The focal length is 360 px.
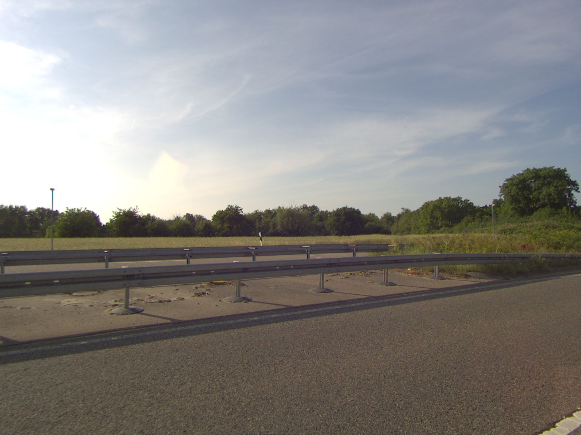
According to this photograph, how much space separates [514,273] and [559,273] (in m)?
1.35

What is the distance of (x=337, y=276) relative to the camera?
941cm

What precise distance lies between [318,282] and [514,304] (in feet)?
11.8

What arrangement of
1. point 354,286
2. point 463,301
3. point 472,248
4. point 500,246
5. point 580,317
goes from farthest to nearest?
point 500,246, point 472,248, point 354,286, point 463,301, point 580,317

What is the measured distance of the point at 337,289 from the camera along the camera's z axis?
24.7ft

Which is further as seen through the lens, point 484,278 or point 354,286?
point 484,278

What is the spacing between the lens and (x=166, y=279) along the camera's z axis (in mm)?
5632

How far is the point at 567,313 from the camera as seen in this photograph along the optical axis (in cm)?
612

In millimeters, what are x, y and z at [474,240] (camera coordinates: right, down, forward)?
(6019, 726, 12086)

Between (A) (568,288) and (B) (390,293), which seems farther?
(A) (568,288)

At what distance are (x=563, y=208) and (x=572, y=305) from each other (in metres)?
85.3

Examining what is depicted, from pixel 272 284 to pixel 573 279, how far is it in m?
7.92

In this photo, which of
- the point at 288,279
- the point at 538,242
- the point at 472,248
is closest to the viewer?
the point at 288,279

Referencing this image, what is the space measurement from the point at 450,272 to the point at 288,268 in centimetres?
554

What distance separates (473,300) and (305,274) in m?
3.97

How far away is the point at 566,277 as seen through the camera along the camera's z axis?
10.0 metres

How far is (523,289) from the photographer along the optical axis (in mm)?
8103

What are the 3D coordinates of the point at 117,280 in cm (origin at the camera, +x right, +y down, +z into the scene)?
(-259, 91, 521)

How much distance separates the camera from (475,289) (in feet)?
26.3

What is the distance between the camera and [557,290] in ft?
26.7

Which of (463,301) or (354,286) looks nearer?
(463,301)

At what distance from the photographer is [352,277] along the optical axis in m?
9.13

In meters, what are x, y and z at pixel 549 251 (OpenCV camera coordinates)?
(9.04, 1.13, 13.00)
